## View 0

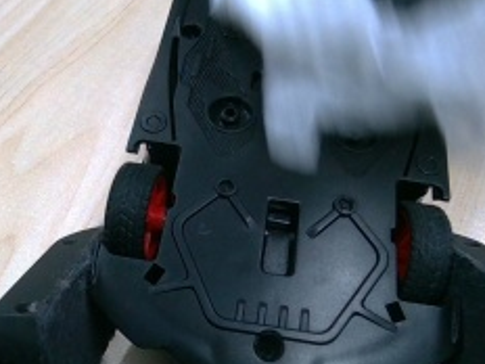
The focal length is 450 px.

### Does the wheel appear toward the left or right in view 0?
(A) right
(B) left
(B)

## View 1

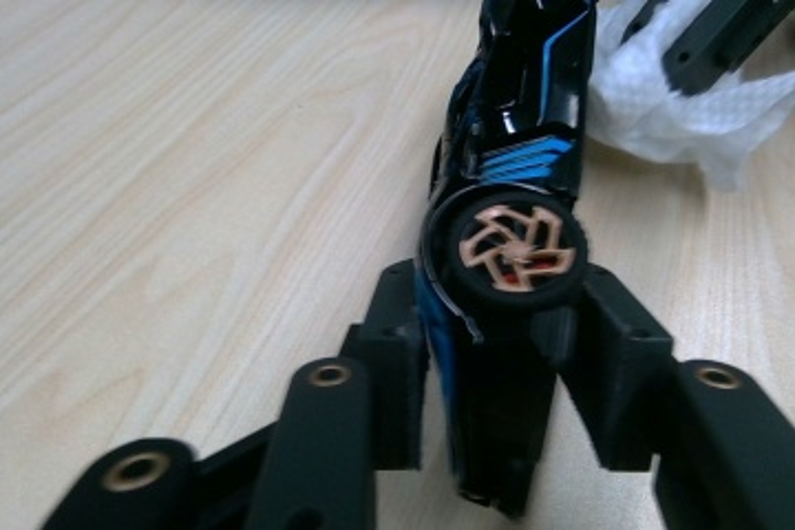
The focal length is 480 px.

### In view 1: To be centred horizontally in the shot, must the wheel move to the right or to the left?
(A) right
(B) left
(B)

